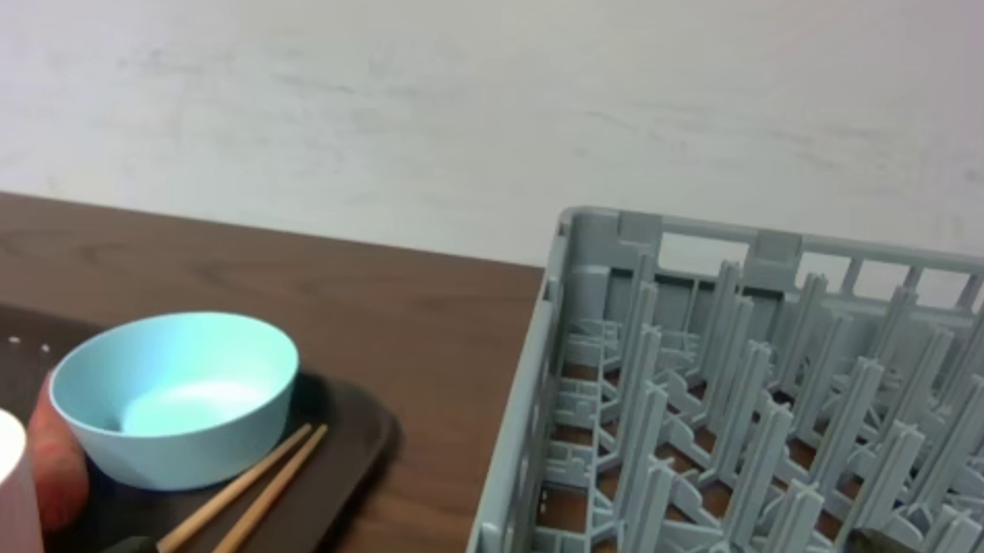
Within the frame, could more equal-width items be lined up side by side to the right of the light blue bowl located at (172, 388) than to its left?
Yes.
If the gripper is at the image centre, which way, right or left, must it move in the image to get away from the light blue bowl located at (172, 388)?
Right.
